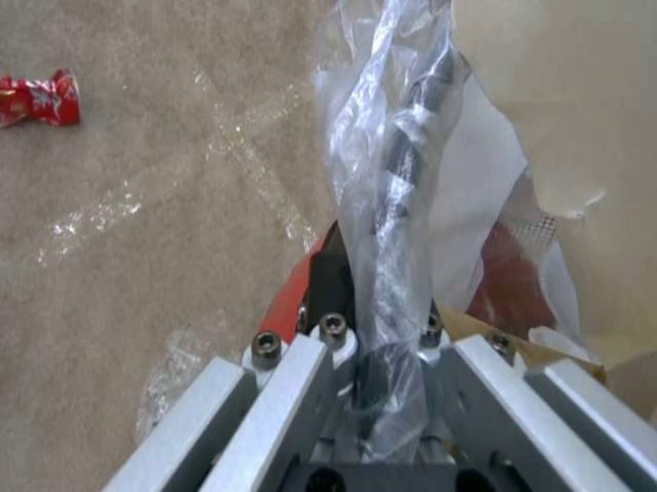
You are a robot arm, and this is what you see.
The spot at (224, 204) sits 51.0 centimetres from the camera.
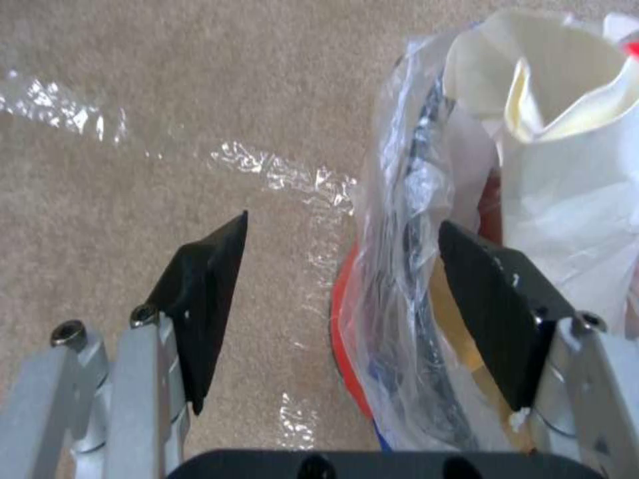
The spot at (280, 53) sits 48.4 centimetres from the camera.
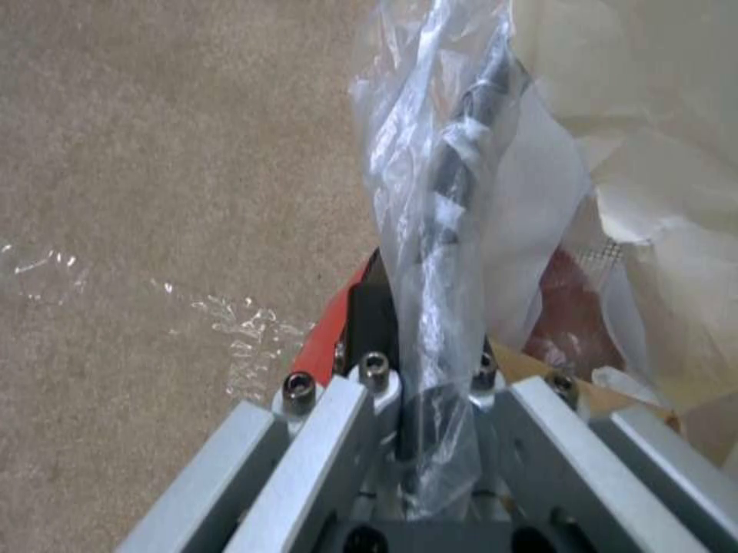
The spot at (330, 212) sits 53.9 centimetres from the camera.
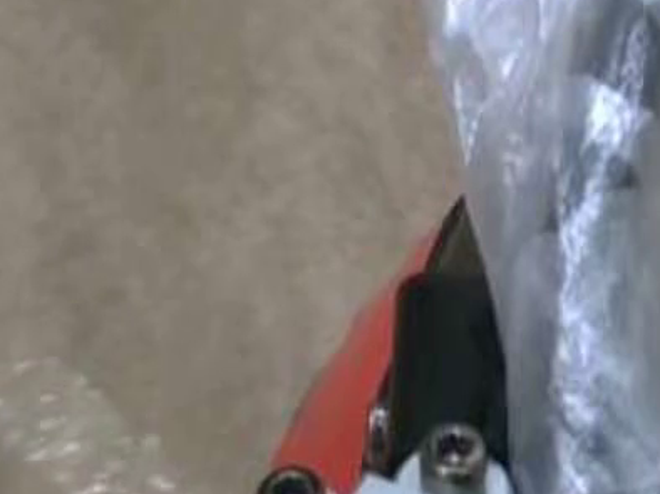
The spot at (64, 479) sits 44.5 centimetres from the camera.
